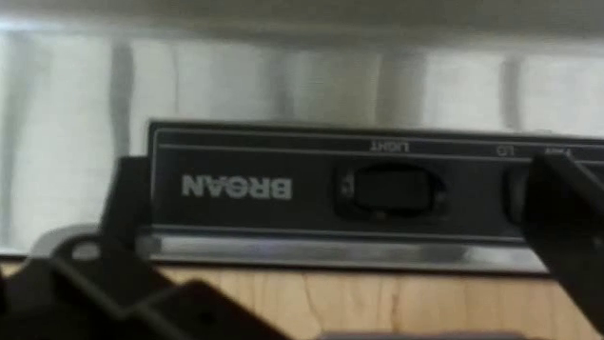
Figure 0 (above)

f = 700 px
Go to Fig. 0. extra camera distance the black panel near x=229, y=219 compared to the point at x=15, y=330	8 centimeters
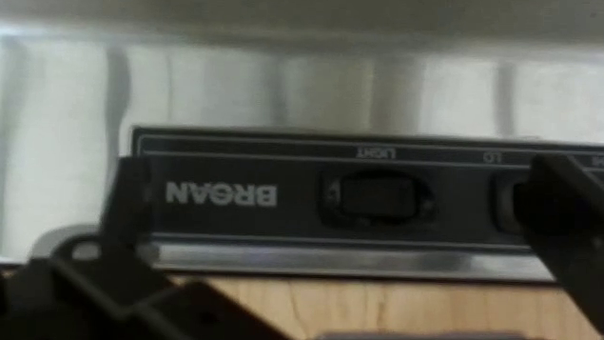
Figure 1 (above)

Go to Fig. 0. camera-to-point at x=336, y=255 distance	19 centimeters
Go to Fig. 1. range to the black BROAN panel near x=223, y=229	18 centimeters
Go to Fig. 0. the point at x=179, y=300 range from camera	9 centimeters
